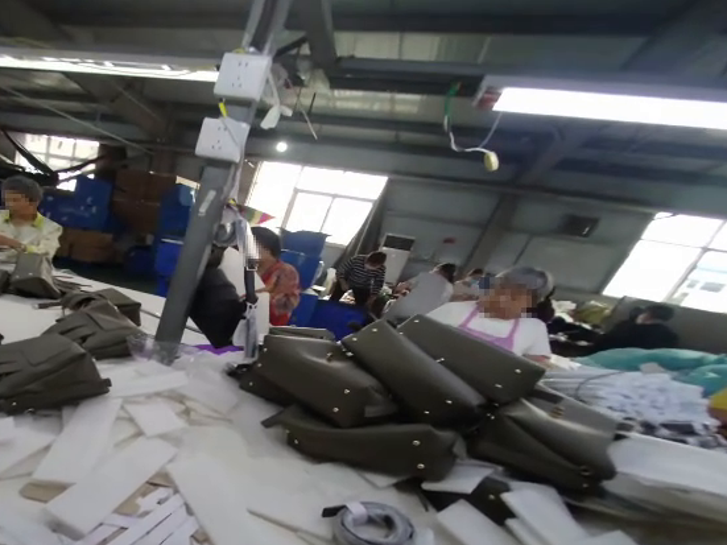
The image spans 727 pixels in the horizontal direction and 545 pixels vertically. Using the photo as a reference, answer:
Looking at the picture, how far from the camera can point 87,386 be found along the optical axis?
54.6cm

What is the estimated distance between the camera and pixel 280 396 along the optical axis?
31.17 inches

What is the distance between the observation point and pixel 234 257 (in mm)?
928

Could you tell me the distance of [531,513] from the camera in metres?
0.594

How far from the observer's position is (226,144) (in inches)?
30.85

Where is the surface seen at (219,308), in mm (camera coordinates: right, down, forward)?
(-294, 94, 813)

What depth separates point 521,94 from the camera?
4.298ft

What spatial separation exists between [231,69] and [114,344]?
843 mm

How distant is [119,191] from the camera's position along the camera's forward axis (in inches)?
268.77

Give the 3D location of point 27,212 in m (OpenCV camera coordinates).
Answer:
(-1.774, -0.475, 1.866)

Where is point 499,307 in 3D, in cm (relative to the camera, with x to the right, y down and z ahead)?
(56.1, 22.4, 206.5)

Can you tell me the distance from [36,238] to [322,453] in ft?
7.346

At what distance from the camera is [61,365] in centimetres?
55.4

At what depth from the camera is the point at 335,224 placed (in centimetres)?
821.2
